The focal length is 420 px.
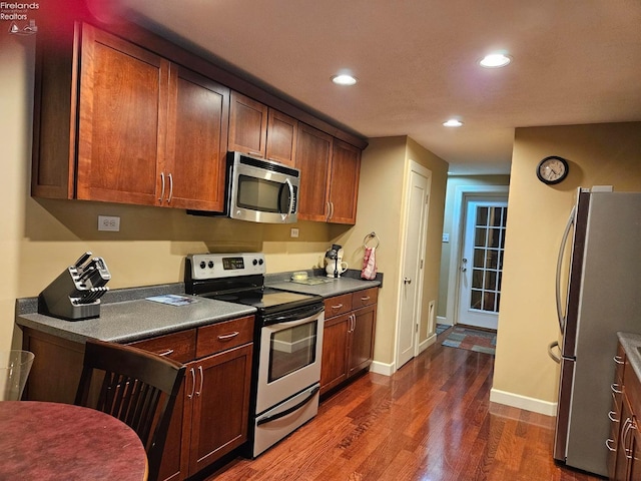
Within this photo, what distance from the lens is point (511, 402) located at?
3.36 metres

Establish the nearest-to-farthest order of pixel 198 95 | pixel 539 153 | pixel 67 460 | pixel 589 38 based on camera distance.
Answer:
pixel 67 460, pixel 589 38, pixel 198 95, pixel 539 153

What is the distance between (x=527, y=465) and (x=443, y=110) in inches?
93.1

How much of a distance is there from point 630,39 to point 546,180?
154cm

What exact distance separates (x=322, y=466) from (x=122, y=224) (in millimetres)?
1742

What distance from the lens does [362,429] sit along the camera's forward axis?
282 cm

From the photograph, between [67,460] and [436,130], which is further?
[436,130]

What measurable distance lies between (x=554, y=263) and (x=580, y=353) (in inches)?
39.5

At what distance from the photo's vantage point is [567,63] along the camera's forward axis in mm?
2059

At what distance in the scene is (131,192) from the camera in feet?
6.52

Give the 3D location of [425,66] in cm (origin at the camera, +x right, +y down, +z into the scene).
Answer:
(56, -93, 221)

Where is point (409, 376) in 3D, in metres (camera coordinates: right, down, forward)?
(0.84, 1.28, 3.91)

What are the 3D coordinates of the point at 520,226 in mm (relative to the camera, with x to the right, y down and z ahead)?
(1602, -108, 3328)

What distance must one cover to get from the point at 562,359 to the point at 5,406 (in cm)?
270

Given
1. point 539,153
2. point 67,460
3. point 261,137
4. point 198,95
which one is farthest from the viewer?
point 539,153

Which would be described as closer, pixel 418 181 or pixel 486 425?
pixel 486 425

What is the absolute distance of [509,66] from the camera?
2137 mm

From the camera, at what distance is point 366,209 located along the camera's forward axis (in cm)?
402

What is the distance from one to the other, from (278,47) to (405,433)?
8.24 ft

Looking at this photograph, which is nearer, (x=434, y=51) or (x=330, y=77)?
(x=434, y=51)

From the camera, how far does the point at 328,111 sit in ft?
10.5

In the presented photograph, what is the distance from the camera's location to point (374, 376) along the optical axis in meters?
3.87

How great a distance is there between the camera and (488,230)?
6.06 metres
